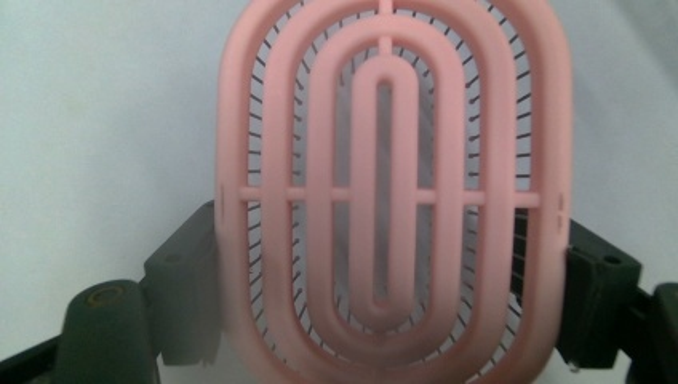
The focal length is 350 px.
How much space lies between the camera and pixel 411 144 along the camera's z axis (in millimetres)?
66

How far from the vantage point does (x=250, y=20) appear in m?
0.074

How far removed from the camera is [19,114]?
13.3cm

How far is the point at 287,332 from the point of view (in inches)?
2.68

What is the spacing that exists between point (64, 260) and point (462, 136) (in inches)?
5.76

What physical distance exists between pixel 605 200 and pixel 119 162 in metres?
0.175

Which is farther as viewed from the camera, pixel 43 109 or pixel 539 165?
pixel 43 109

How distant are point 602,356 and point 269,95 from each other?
7.9 cm

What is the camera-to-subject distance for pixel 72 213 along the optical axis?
130mm

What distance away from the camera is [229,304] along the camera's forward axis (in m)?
0.072

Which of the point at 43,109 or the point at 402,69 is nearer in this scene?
the point at 402,69

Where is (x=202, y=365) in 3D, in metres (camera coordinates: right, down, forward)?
(-0.047, 0.060, 0.120)

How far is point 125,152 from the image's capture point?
0.428 ft

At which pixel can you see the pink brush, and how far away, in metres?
(392, 192), 0.066 metres

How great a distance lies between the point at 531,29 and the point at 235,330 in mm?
84

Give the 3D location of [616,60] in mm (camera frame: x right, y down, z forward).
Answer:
(97, -46, 120)

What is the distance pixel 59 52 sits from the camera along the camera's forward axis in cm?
13.4

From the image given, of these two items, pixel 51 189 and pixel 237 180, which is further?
pixel 51 189
